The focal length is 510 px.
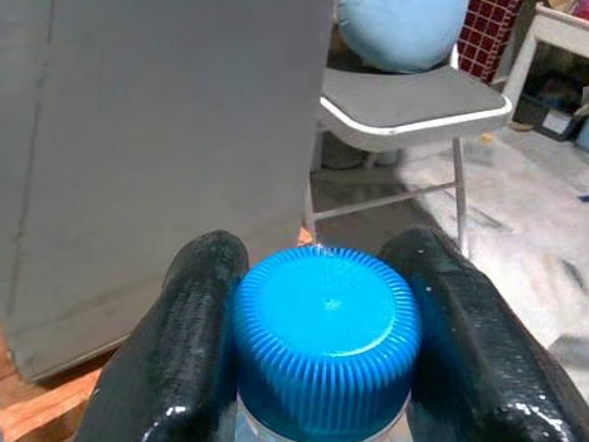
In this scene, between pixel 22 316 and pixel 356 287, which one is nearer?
pixel 356 287

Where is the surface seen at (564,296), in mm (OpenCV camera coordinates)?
(624, 175, 1183)

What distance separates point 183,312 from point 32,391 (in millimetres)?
678

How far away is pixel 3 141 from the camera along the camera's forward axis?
439mm

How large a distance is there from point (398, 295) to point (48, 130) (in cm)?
46.1

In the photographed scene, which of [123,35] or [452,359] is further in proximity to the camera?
[123,35]

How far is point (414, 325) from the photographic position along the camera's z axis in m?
0.07

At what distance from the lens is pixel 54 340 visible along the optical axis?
606 millimetres

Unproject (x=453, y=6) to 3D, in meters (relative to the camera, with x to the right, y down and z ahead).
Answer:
(0.316, -0.426, 1.011)

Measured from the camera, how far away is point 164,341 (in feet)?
0.21

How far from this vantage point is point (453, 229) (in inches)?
51.91

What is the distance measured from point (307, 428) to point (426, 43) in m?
1.05

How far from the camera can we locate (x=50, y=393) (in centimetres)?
63.1

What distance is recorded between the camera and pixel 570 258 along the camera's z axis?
1.30 m

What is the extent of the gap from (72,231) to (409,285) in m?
0.52

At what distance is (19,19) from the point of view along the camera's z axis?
0.39 metres

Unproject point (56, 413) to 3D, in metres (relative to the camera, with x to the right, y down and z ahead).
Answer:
(-0.296, 0.239, 0.614)

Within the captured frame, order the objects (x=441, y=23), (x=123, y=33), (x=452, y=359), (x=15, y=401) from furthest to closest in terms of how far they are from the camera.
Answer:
(x=441, y=23) > (x=15, y=401) > (x=123, y=33) > (x=452, y=359)

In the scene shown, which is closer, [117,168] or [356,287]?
[356,287]

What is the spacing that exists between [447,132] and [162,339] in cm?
91.3

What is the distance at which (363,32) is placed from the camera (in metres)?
0.97

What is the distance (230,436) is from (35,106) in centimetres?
45.1

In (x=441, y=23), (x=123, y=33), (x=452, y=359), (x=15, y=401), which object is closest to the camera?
(x=452, y=359)
